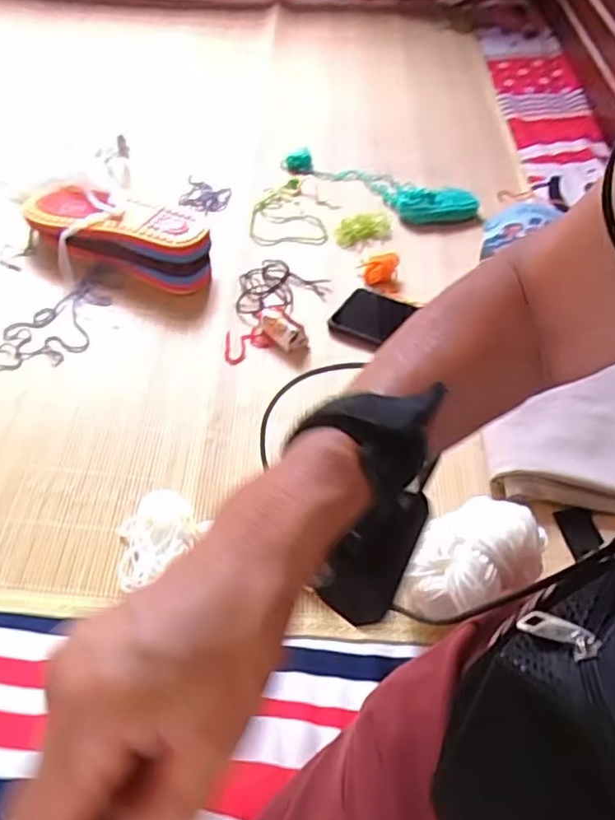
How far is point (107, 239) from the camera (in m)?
0.71
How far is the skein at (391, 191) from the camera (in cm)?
85.3
